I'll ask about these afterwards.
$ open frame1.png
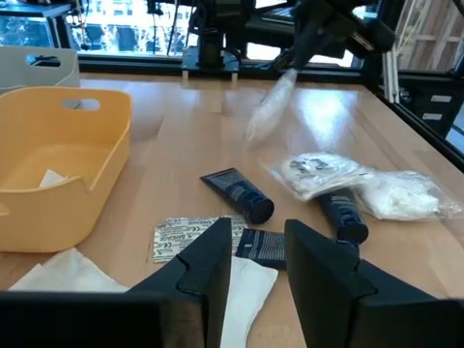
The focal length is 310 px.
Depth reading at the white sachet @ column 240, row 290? about 0.245m
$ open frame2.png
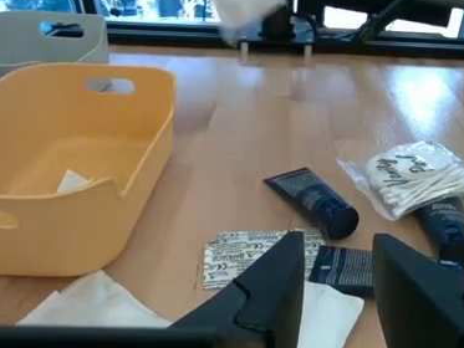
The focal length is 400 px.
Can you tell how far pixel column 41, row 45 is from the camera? about 0.575m
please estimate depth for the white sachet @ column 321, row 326 about 0.238m
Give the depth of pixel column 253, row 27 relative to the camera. about 0.696m
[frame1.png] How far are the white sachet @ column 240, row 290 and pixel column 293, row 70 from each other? about 0.318m
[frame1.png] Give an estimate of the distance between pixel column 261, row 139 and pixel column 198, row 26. about 0.323m
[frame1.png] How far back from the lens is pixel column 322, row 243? about 0.084m
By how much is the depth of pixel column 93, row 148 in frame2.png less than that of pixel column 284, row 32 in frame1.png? 0.472m
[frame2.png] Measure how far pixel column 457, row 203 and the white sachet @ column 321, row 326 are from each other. about 0.158m
